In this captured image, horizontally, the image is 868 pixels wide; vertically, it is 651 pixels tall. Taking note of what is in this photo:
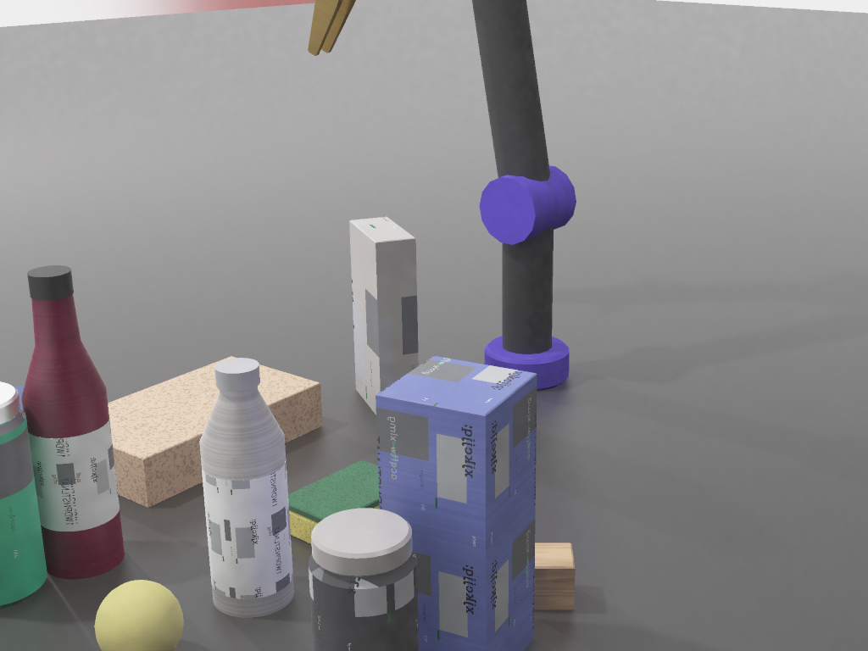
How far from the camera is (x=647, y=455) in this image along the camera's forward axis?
1106 mm

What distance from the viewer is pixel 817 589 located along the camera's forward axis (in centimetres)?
88.8

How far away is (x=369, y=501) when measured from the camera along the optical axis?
3.174 feet

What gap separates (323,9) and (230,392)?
24.52 inches

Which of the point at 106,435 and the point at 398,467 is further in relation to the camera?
the point at 106,435

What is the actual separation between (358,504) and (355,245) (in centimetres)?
32.1

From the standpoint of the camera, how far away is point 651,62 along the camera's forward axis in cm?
376.7

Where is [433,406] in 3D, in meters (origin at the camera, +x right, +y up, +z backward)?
(0.000, -0.048, -0.725)

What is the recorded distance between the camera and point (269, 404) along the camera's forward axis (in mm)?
1116

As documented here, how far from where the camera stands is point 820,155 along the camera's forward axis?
237.2 cm

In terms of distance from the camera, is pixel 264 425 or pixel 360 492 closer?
pixel 264 425

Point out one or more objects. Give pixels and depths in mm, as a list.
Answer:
- ball (139, 618): 782 mm

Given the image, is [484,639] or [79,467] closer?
[484,639]

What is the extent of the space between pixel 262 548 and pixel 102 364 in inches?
22.28

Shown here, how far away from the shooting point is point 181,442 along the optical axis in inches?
40.94

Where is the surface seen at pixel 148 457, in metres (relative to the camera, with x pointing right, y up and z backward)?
(-0.235, -0.109, -1.014)

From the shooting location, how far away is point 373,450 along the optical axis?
1126 millimetres

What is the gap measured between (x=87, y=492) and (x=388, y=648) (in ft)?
1.012
